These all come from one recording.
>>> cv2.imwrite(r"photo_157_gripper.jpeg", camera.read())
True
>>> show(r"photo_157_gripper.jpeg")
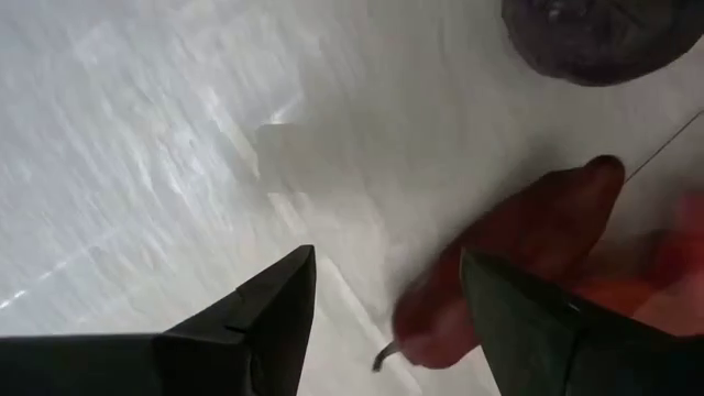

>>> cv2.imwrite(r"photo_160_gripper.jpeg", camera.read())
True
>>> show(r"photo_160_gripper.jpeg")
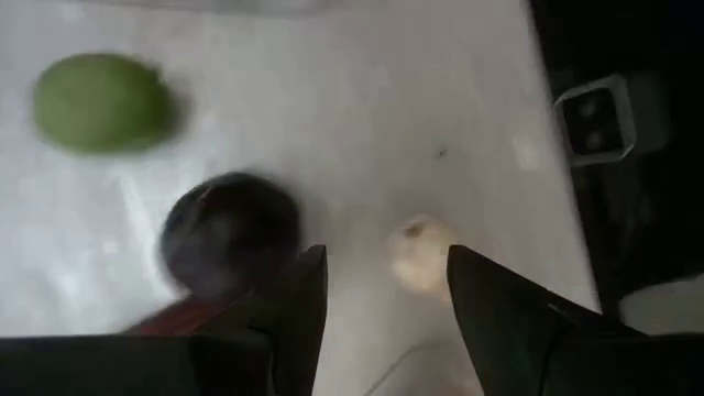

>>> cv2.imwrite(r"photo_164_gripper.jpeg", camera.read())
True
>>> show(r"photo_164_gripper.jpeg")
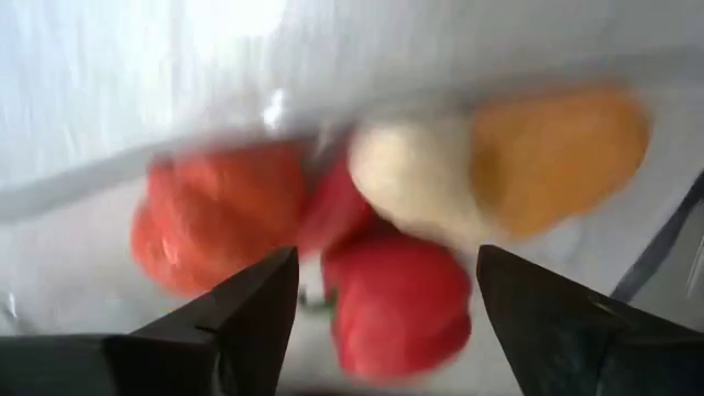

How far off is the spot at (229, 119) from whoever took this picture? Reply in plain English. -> 19.6 cm from the camera.
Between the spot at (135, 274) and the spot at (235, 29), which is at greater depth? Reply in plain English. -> That would be the spot at (135, 274).
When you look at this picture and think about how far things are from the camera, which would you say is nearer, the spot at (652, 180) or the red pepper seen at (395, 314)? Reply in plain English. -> The nearer one is the red pepper seen at (395, 314).
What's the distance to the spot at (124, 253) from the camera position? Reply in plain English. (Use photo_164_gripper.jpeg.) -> It's roughly 24.4 cm from the lens.
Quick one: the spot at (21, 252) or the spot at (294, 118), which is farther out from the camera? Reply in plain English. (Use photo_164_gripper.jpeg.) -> The spot at (21, 252) is more distant.
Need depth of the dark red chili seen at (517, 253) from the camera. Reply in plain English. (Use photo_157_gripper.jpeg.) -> The camera is 16.2 cm from the dark red chili seen at (517, 253).
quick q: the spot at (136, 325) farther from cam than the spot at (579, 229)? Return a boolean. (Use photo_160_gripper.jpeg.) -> False
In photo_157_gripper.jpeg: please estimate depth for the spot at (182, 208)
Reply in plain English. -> Its depth is about 18.1 cm.
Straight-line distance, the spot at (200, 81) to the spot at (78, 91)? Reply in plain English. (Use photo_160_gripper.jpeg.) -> Around 6.1 cm.
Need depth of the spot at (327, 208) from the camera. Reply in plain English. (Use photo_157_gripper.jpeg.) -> That's 18.3 cm.
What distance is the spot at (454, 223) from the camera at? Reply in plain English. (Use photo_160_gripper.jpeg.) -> The camera is 22.9 cm from the spot at (454, 223).
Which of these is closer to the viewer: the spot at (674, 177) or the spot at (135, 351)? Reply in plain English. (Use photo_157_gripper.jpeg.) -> The spot at (135, 351) is nearer the lens.
